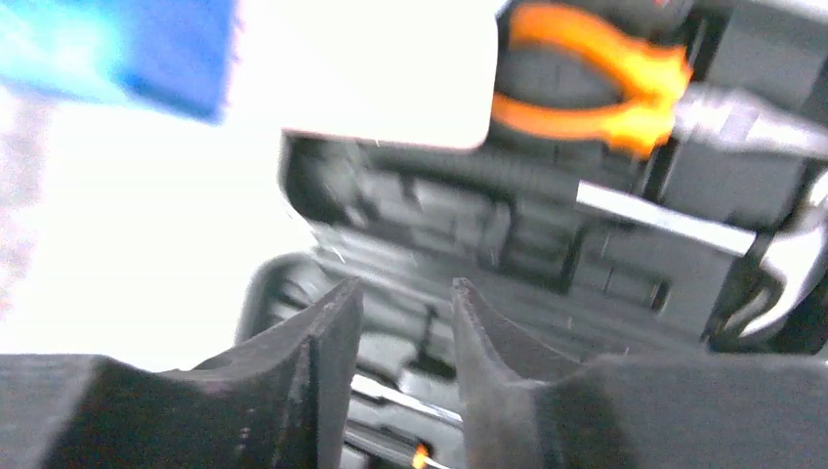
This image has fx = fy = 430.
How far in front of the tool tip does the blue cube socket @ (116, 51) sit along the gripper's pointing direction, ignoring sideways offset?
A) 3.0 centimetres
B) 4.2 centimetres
B)
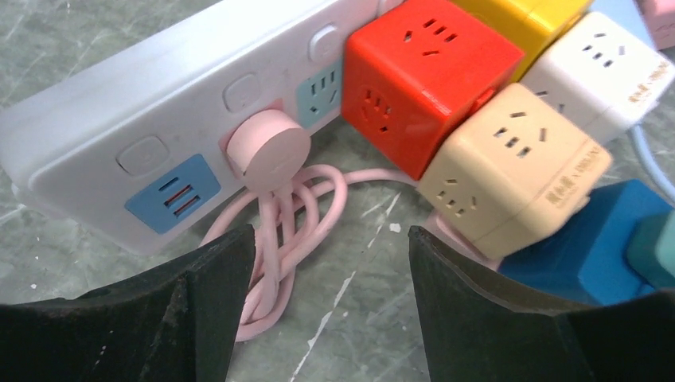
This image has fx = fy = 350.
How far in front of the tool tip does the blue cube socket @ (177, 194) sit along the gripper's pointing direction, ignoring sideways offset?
0.9 centimetres
